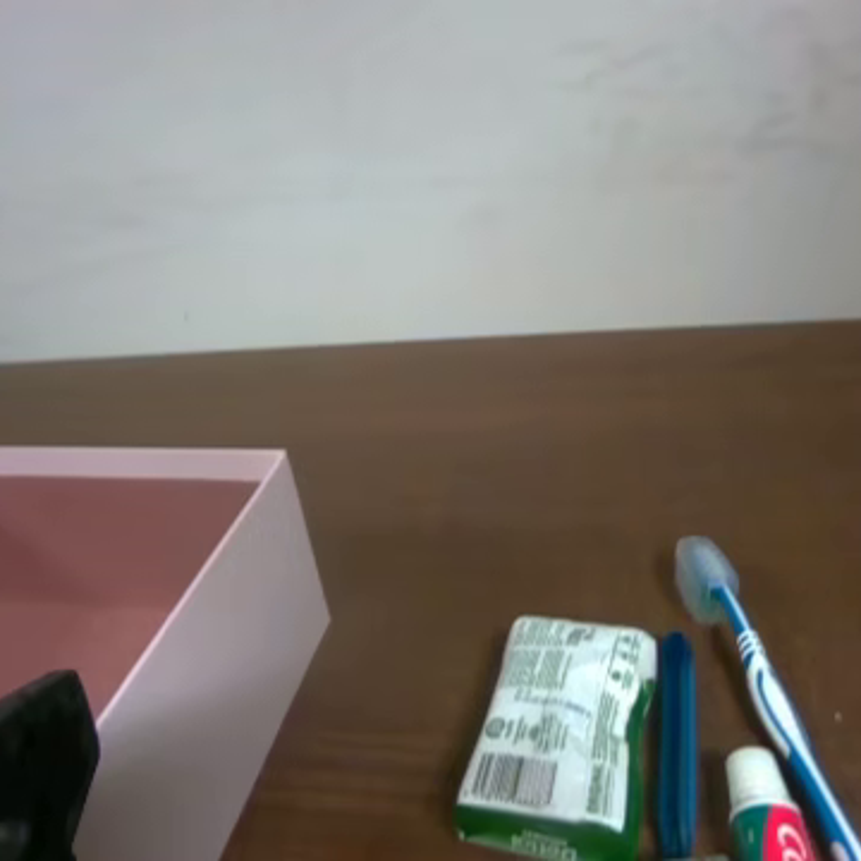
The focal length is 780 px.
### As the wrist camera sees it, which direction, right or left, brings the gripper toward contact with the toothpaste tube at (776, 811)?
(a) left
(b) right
b

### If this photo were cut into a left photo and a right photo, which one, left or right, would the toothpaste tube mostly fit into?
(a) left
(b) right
b

